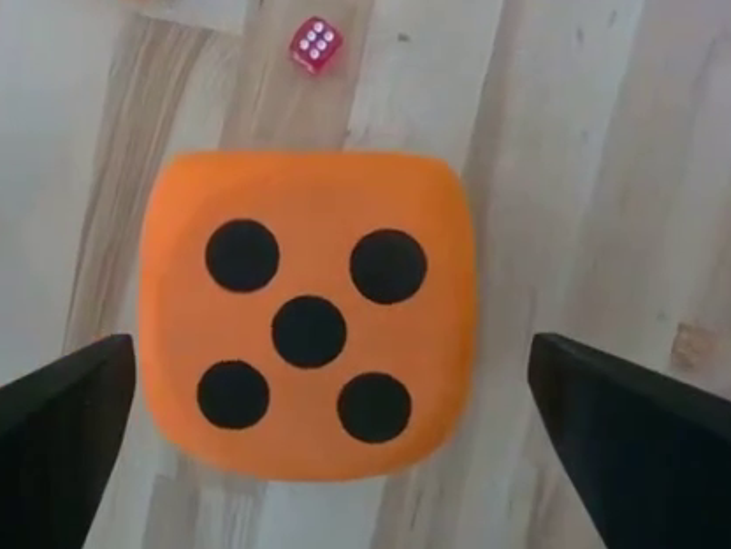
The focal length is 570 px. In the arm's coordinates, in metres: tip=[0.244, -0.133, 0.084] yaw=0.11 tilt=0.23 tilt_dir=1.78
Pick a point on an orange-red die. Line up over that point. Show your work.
Orange-red die: pixel (310, 305)
Going straight down, the gripper lands at: (331, 329)
Offset right in the picture ≈ -0.005 m
Offset up in the picture ≈ 0.006 m
Picture right, in the arm's axes = (cos(yaw), sin(yaw)) = (cos(0.11), sin(0.11)) = (0.994, 0.110)
Picture up, in the arm's axes = (-sin(yaw), cos(yaw)) = (-0.110, 0.994)
Move = offset right * picture right + offset up * picture up = -0.005 * (0.994, 0.110) + 0.006 * (-0.110, 0.994) = (-0.006, 0.005) m
Target = tip + move = (0.244, -0.133) + (-0.006, 0.005) = (0.238, -0.128) m
Distance to move = sqrt((-0.006)^2 + 0.005^2) = 0.008 m
Lined up before the move (within 0.02 m)? 0.008 < 0.02, so yes
